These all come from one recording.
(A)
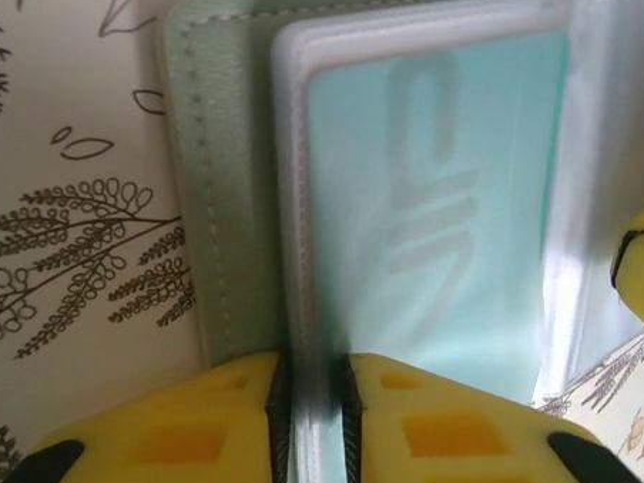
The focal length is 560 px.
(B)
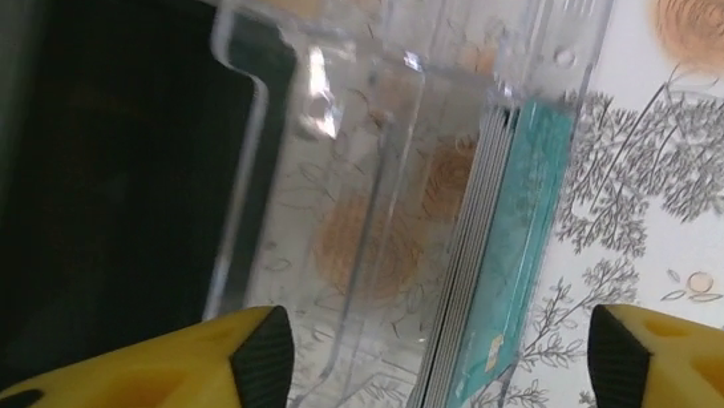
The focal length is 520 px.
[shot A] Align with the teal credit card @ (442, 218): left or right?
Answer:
Right.
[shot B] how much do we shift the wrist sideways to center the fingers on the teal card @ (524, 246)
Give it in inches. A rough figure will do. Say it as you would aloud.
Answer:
Right: one inch.
